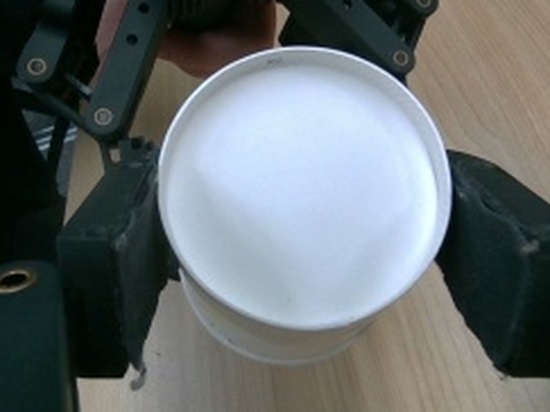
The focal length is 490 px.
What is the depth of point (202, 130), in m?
0.087
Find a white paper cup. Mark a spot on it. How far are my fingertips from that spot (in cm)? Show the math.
Where the fingertips would meet: pixel (298, 189), depth ≈ 11.2 cm
White paper cup: pixel (304, 182), depth ≈ 8.5 cm
Forward = object depth - fingertip depth = 8.5 - 11.2 = -2.7 cm
Right of the fingertips ≈ -0.1 cm
Down from the fingertips ≈ -0.3 cm
Total distance = sqrt(forward^2 + right^2 + down^2) = sqrt((-2.7)^2 + (-0.1)^2 + (-0.3)^2) = 2.7 cm
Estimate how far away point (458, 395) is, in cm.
19.0
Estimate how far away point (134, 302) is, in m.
0.075
